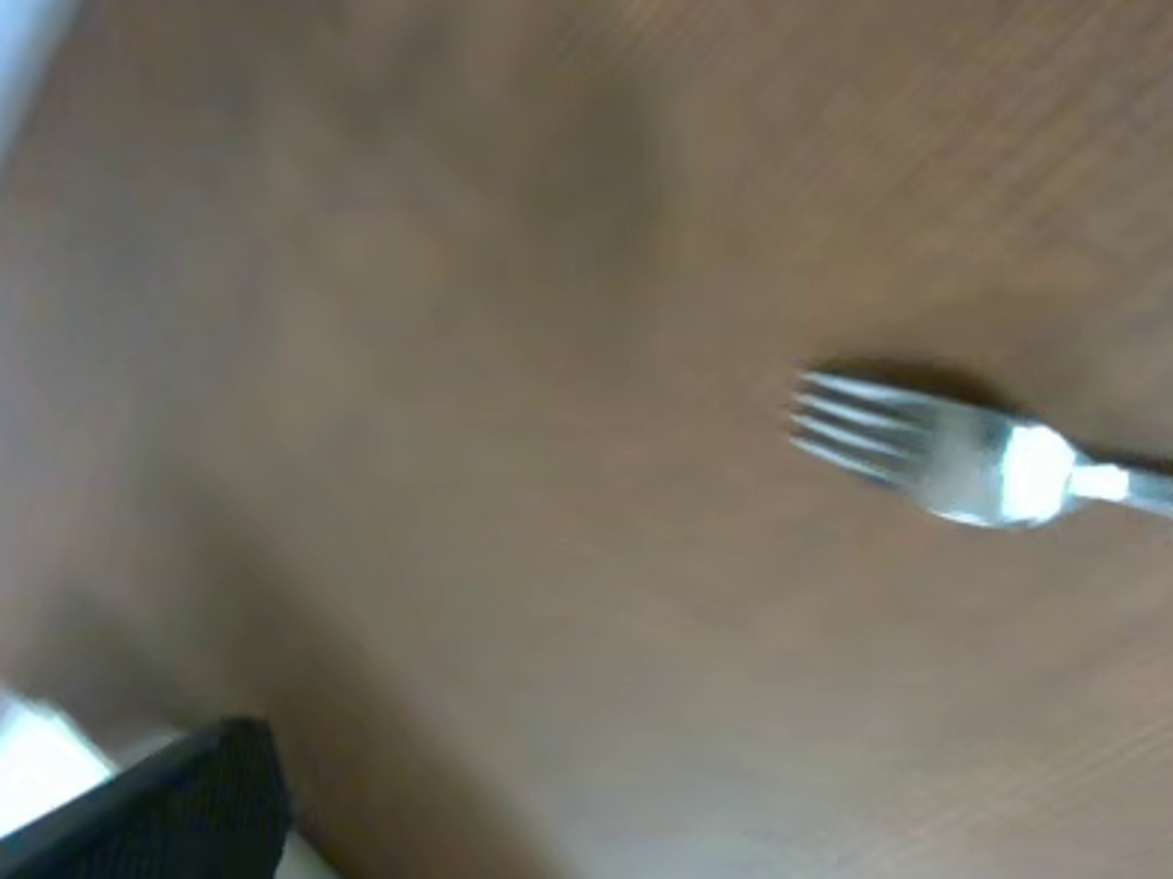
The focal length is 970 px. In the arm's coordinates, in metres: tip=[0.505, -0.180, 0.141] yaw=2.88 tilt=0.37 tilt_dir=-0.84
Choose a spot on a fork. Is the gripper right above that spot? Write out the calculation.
Fork: pixel (984, 464)
Where the gripper would land: (925, 431)
Offset right in the image: about 0.013 m
Offset up in the image: about -0.007 m
Image right, in the arm's axes = (cos(yaw), sin(yaw)) = (cos(2.88), sin(2.88)) = (-0.966, 0.259)
Image up, in the arm's axes = (-sin(yaw), cos(yaw)) = (-0.259, -0.966)
Move = offset right * image right + offset up * image up = 0.013 * (-0.966, 0.259) + (-0.007) * (-0.259, -0.966) = (-0.011, 0.010) m
Target = tip + move = (0.505, -0.180) + (-0.011, 0.010) = (0.494, -0.170) m
Distance to move = sqrt((-0.011)^2 + 0.010^2) = 0.015 m
Lined up (within 0.02 m)? 0.015 < 0.02, so yes
